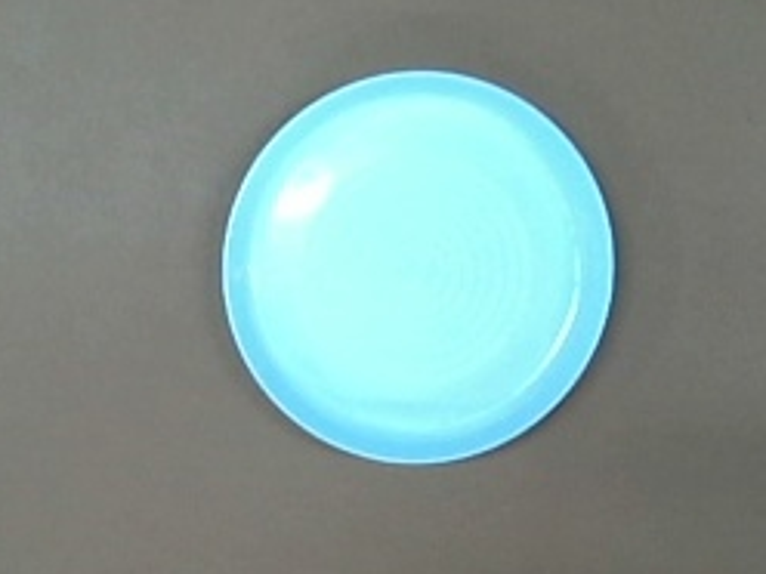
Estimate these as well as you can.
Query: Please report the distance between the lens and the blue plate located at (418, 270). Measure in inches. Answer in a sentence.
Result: The estimated depth of the blue plate located at (418, 270) from the camera is 22.9 in.
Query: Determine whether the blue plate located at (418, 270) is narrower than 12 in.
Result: yes
